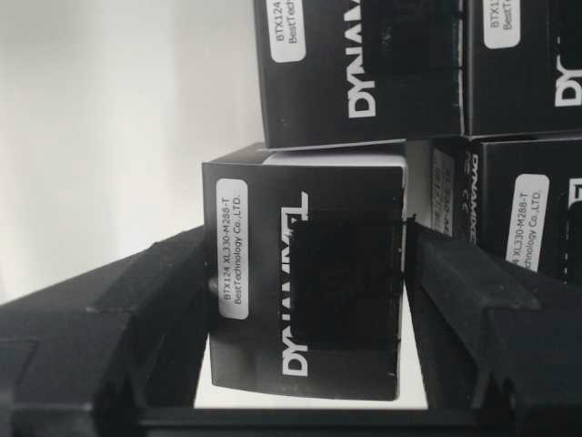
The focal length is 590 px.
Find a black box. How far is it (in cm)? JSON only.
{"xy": [304, 227], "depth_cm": 13.6}
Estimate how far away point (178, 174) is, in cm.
19.8
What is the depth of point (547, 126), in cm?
14.0
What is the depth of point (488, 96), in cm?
13.9
